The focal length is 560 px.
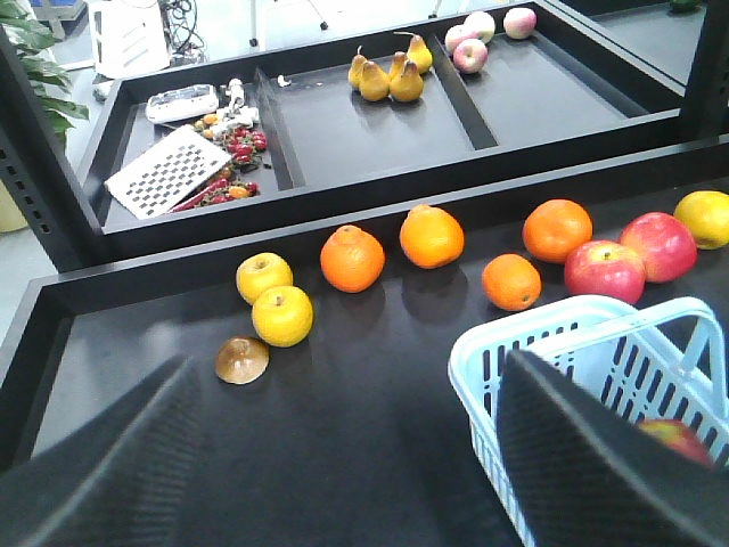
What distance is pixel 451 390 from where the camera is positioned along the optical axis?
26.48 inches

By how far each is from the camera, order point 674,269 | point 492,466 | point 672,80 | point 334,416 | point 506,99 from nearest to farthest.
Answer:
1. point 492,466
2. point 334,416
3. point 674,269
4. point 672,80
5. point 506,99

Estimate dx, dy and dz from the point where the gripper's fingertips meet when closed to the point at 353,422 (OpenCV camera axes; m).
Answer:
(0.001, 0.167, 0.534)

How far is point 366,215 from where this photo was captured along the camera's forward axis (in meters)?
0.853

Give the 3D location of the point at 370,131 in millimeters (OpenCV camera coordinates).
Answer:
(39, -255, 1203)

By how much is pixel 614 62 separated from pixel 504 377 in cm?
126.5

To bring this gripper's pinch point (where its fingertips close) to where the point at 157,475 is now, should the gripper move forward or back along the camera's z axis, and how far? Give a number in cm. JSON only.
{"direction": "back", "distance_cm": 3.0}

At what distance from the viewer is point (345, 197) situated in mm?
940

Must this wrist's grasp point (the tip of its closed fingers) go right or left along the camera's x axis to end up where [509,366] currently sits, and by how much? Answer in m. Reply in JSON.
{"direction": "right", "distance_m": 0.031}

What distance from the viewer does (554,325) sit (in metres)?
0.555

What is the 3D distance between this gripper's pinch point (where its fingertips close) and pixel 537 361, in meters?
0.038

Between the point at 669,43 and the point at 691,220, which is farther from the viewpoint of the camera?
the point at 669,43

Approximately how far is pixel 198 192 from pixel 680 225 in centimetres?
78.5

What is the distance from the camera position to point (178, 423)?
9.8 centimetres

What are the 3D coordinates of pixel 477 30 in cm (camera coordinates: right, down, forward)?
(31.2, -55.1, 141.7)

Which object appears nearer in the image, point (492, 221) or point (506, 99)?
point (492, 221)

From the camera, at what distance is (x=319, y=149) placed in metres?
1.168

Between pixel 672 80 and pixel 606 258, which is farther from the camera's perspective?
pixel 672 80

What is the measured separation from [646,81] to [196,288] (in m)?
0.927

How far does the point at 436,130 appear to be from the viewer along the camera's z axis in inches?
46.08

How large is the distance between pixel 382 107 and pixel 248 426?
0.831 m

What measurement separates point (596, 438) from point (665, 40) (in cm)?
154.6

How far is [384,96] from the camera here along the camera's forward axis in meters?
1.292

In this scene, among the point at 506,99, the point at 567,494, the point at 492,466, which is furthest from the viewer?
the point at 506,99

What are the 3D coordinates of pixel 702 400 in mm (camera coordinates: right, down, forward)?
(291, 124, 475)

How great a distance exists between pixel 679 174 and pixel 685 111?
0.357 feet

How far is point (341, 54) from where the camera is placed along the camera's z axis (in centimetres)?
147.3
